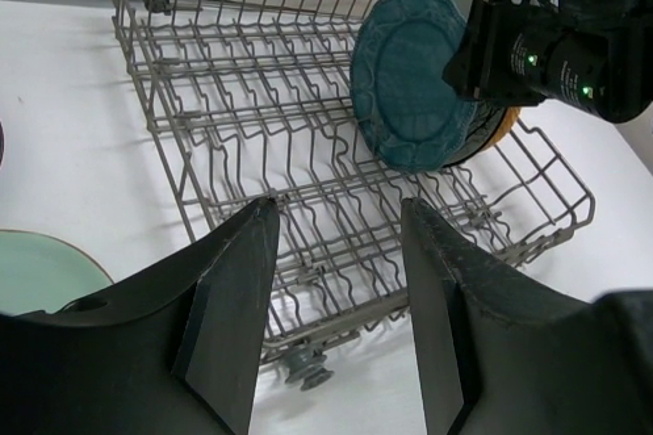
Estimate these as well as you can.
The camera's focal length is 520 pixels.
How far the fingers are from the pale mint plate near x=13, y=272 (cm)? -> It measures 36.2 cm.
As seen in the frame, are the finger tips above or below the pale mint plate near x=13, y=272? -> The finger tips appear above the pale mint plate near x=13, y=272 in the frame.
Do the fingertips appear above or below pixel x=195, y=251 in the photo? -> The fingertips appear above pixel x=195, y=251 in the photo.
